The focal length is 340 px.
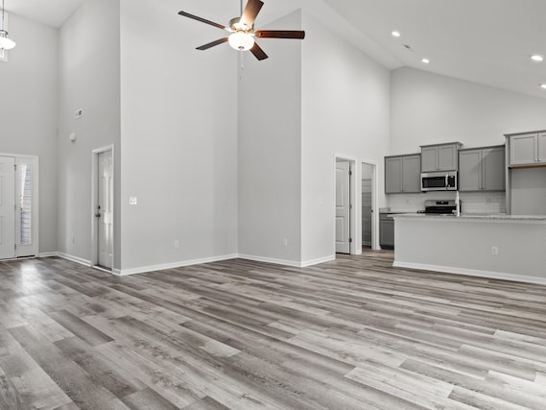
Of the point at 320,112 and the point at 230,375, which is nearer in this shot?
the point at 230,375

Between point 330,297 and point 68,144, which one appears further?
point 68,144

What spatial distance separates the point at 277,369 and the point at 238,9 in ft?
20.3

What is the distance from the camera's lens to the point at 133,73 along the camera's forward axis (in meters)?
5.58

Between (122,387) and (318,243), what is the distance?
491 cm

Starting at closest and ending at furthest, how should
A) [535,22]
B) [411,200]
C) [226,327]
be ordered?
[226,327], [535,22], [411,200]

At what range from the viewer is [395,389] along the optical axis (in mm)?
2096

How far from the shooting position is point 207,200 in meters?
6.69

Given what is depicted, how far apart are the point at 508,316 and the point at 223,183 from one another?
5116mm

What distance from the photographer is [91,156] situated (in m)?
6.32

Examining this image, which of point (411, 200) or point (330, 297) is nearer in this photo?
point (330, 297)

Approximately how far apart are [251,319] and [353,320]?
0.99m

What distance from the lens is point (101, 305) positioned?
3.83 m

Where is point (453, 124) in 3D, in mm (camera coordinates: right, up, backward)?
(4307, 1925, -8236)

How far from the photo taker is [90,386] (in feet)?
6.96

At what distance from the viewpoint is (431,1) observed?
435 centimetres

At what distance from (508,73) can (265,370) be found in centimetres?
667

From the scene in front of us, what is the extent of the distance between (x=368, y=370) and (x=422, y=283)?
2.91 meters

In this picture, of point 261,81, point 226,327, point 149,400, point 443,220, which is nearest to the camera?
point 149,400

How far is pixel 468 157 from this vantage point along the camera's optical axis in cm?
771

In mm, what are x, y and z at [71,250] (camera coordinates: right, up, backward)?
(-4197, -939, -7076)

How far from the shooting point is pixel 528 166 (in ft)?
22.5

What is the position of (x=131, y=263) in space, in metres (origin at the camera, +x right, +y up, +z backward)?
(-2.30, -0.95, -5.55)
